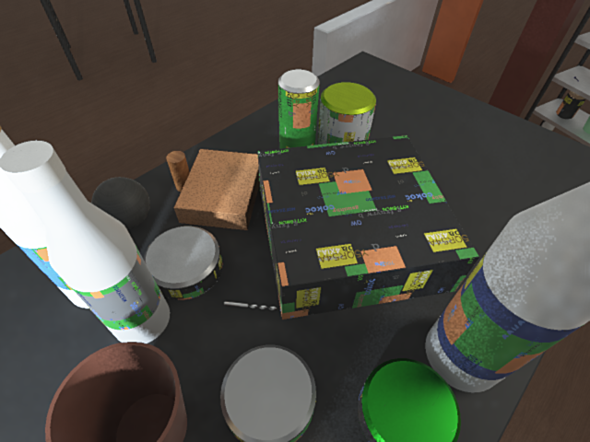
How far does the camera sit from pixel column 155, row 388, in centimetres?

Maybe 34.4 cm.

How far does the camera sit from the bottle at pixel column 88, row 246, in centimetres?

Maybe 27.1 cm.

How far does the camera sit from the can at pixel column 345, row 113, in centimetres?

Maybe 47.2 cm.

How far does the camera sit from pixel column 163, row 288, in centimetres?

Maybe 39.9 cm.

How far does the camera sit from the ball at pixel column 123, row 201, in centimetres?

Maybe 43.7 cm.

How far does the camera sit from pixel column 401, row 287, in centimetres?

Maybe 39.8 cm.

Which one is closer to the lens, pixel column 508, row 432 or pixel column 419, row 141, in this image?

It's pixel column 419, row 141.

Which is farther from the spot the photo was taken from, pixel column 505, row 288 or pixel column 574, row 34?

Pixel column 574, row 34 is farther.

